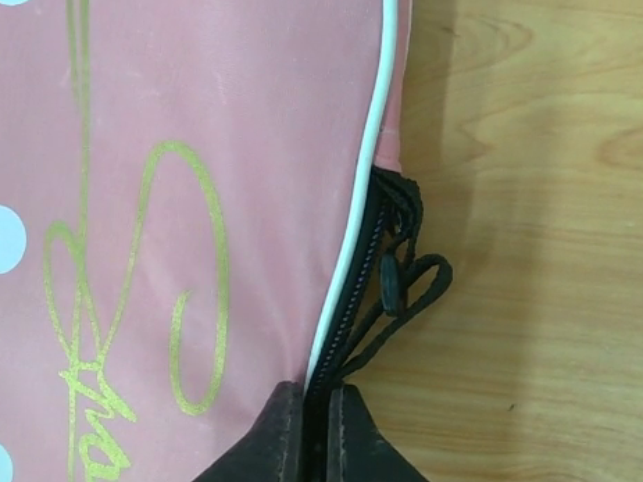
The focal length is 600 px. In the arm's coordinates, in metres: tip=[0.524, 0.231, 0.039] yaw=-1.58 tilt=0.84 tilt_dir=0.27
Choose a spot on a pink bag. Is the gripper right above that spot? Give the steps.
Pink bag: at (57, 246)
Going straight down, the gripper lands at: (308, 388)
Offset right in the image: about -0.078 m
Offset up in the image: about 0.040 m
Image right, in the arm's axes = (cos(yaw), sin(yaw)) = (cos(-1.58), sin(-1.58)) = (-0.009, -1.000)
Image up, in the arm's axes = (-sin(yaw), cos(yaw)) = (1.000, -0.009)
Move = offset right * image right + offset up * image up = -0.078 * (-0.009, -1.000) + 0.040 * (1.000, -0.009) = (0.041, 0.078) m
Target = tip + move = (0.524, 0.231) + (0.041, 0.078) = (0.565, 0.309) m
Distance to move = sqrt(0.041^2 + 0.078^2) = 0.088 m
Lined up (within 0.02 m)? 0.088 >= 0.02, so no
